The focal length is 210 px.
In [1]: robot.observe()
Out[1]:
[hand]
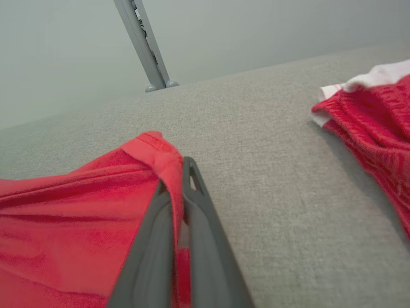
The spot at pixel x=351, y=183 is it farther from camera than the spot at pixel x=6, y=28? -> no
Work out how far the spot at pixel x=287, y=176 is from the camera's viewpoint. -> 15.4 cm
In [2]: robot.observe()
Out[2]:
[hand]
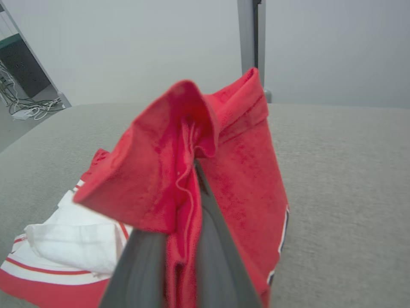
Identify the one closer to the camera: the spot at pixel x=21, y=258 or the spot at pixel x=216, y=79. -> the spot at pixel x=21, y=258
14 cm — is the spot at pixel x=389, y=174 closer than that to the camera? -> no
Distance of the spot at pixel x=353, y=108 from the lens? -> 34.4 cm
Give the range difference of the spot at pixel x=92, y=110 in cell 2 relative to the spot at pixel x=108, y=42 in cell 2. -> -22.6 cm
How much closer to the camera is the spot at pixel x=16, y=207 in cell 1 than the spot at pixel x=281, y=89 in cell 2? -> 48.7 cm
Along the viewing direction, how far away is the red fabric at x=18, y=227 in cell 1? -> 15.3 cm
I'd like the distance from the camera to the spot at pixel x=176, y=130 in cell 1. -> 22.4 cm
